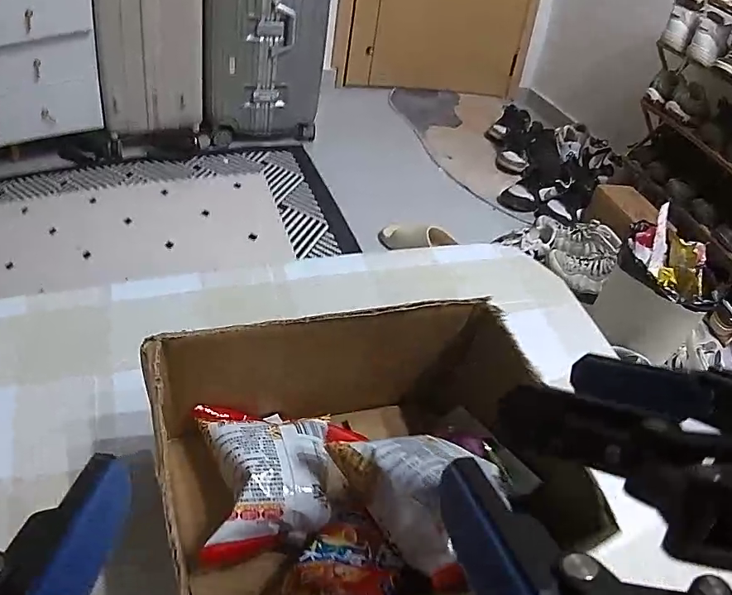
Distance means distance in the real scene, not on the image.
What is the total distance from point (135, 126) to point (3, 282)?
2.894ft

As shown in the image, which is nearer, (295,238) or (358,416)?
(358,416)

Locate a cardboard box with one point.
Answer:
(299, 353)

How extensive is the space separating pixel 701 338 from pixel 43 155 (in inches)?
97.12

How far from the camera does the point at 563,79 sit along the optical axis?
116.87 inches

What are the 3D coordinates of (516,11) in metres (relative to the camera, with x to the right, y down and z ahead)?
(1.010, -1.799, 2.753)

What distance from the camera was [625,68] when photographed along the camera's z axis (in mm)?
2413

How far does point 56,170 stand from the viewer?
62.50 inches

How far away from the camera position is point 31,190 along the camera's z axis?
1.470 meters

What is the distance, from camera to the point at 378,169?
194.2cm

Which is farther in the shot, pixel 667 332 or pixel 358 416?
pixel 667 332

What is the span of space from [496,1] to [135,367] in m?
3.108

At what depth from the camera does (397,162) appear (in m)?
2.019

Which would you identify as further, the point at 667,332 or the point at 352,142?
the point at 352,142

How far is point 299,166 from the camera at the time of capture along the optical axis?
1.839m

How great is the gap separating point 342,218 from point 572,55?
230.2 cm

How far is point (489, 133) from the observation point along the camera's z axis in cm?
248.4

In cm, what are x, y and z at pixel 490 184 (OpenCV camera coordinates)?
(53.2, -47.5, 205.6)
